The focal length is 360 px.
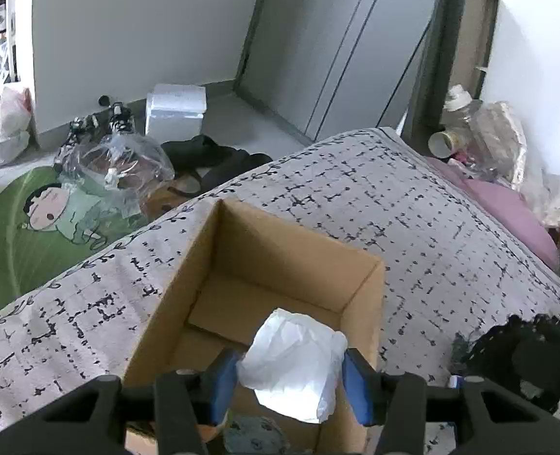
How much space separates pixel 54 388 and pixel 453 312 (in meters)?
0.445

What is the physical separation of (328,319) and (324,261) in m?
0.069

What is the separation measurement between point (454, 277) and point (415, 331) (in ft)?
0.408

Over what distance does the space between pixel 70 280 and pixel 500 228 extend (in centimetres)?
64.9

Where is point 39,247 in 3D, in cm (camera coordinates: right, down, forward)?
(-64.1, 3.4, 81.1)

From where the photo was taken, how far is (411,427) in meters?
0.065

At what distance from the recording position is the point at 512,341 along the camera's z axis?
13.2 centimetres

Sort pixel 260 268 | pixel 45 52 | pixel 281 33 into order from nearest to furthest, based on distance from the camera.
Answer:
pixel 260 268 → pixel 45 52 → pixel 281 33

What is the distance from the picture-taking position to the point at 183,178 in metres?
1.089

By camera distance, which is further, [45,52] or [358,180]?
[45,52]

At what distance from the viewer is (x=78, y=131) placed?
99.7 cm

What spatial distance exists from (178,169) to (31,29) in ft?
2.231

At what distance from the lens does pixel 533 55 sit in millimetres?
762

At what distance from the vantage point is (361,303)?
0.305m

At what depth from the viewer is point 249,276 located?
1.157 ft

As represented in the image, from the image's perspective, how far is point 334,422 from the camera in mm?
257

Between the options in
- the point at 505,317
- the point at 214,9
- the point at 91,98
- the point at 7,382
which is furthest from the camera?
the point at 214,9

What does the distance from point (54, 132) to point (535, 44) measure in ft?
5.039

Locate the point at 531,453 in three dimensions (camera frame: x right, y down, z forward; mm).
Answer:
(49, 42, 47)

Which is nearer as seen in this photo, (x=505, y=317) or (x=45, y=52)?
(x=505, y=317)

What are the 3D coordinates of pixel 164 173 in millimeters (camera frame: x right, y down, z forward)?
(-344, -167, 1036)

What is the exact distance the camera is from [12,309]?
27.5 cm

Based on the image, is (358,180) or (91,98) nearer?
(358,180)
